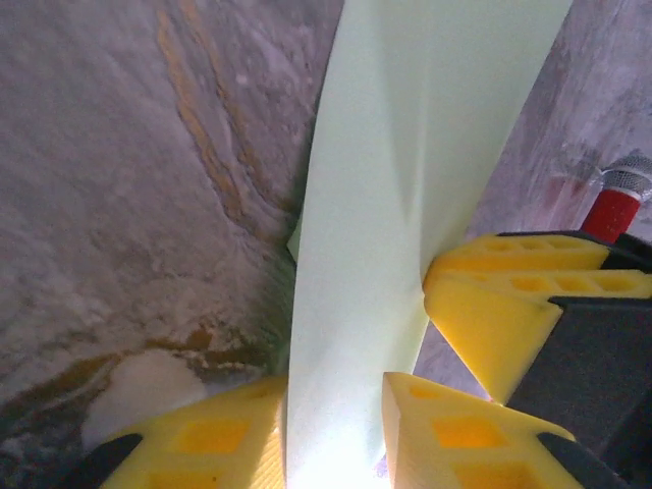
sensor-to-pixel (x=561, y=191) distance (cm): 29
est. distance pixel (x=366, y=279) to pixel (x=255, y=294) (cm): 4
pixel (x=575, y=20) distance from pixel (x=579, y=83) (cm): 5
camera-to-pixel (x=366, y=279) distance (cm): 11
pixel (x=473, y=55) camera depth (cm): 11
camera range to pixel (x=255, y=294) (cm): 8
